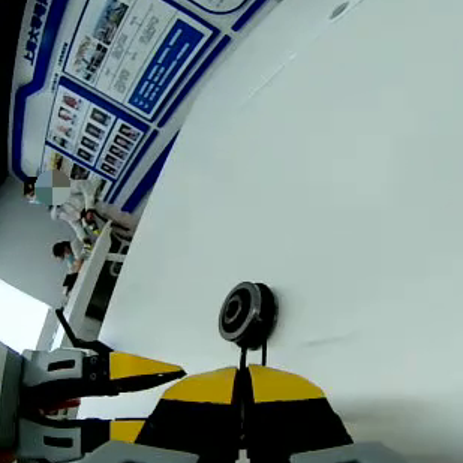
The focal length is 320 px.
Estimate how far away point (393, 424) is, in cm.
9.7
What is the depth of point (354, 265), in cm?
16.2
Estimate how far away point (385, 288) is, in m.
0.138
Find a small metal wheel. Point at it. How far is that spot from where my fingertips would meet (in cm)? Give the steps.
Where the fingertips would meet: at (252, 363), depth ≈ 12.5 cm
Small metal wheel: at (247, 312), depth ≈ 19.0 cm
Forward = object depth - fingertip depth = 19.0 - 12.5 = 6.5 cm
Right of the fingertips ≈ -0.1 cm
Down from the fingertips ≈ -0.4 cm
Straight-line distance = √(forward² + right² + down²) = √(6.5² + (-0.1)² + (-0.4)²) = 6.5 cm
